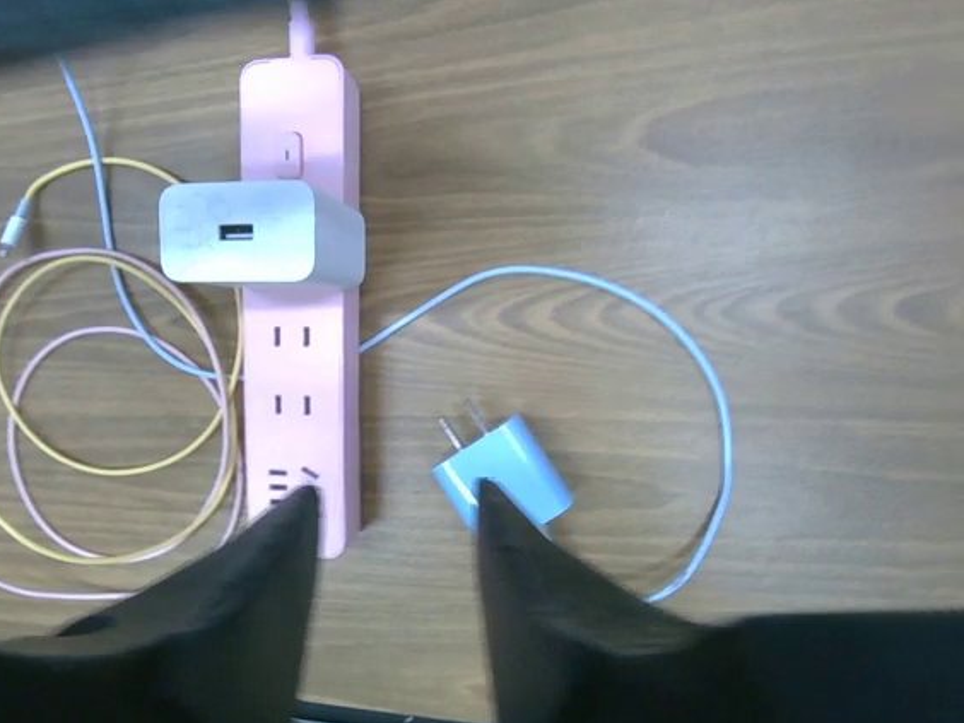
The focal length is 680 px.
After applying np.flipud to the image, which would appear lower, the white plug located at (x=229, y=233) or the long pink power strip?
the long pink power strip
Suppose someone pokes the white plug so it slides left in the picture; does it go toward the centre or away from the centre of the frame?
away from the centre
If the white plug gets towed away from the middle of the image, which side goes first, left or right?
left
